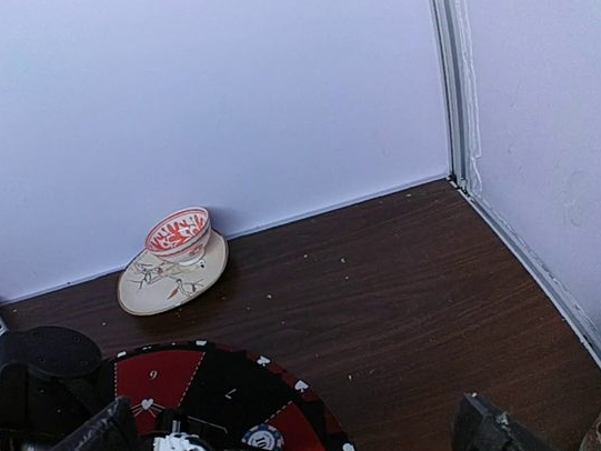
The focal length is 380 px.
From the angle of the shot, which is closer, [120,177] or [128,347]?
[128,347]

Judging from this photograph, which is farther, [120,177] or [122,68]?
[120,177]

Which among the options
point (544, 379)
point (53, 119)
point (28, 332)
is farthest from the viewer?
point (53, 119)

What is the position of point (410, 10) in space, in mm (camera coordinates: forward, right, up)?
(493, 169, 326)

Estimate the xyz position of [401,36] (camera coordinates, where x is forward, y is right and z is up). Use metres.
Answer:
(0.514, 0.156, 0.289)

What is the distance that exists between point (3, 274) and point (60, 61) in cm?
49.7

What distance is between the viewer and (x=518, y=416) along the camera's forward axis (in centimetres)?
27.8

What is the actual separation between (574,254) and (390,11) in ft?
1.396

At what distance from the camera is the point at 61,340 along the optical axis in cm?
20.7

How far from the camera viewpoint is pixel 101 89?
0.497 meters

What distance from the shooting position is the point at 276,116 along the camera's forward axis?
0.561 m

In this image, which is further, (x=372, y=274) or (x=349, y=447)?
(x=372, y=274)

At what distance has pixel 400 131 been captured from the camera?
1.966ft

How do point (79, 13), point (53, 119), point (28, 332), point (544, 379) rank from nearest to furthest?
point (28, 332) < point (544, 379) < point (79, 13) < point (53, 119)

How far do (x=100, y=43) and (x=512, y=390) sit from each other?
677 millimetres

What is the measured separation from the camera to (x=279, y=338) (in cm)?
43.6

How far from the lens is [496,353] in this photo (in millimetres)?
339

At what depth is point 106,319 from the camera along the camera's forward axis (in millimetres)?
541

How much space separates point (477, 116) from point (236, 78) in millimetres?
380

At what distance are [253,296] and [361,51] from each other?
0.391 meters

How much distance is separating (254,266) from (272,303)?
91 millimetres

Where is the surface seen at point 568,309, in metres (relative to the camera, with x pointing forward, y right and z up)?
(0.384, 0.337, -0.105)

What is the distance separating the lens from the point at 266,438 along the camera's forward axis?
32.0 centimetres
